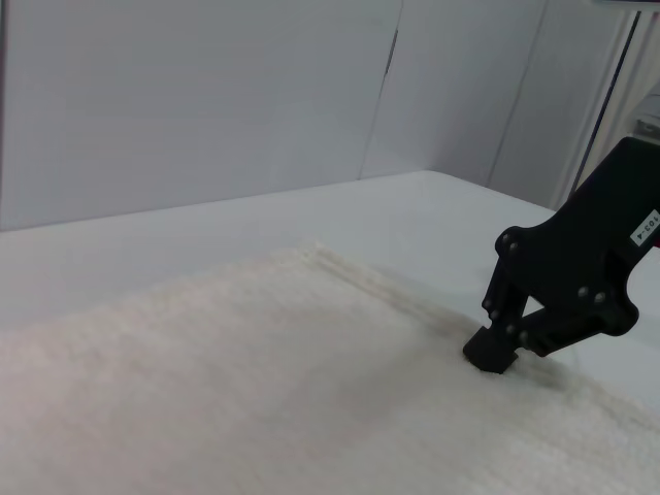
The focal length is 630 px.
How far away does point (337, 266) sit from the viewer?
477 millimetres

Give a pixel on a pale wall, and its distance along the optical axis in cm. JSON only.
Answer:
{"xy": [207, 93], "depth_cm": 48.5}

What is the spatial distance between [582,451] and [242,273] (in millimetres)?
232

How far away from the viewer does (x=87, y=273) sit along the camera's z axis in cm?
38.4

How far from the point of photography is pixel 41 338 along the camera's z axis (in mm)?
314

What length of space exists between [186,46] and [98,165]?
0.105 m

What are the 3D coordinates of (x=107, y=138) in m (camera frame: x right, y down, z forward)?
(-0.148, -0.077, 0.434)

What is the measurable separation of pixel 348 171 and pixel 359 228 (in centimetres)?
12.5

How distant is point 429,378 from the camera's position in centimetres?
35.2

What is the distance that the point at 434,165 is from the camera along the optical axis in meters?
0.833

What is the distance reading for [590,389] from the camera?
0.383 metres

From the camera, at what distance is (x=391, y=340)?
1.262 ft

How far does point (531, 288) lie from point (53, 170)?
0.304 metres

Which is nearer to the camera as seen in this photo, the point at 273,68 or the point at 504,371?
the point at 504,371

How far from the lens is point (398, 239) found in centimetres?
56.9

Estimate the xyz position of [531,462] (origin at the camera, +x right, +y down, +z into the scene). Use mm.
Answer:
(99, 101, 302)

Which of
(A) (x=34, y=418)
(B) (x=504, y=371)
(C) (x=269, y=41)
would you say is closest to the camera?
(A) (x=34, y=418)

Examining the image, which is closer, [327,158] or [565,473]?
[565,473]
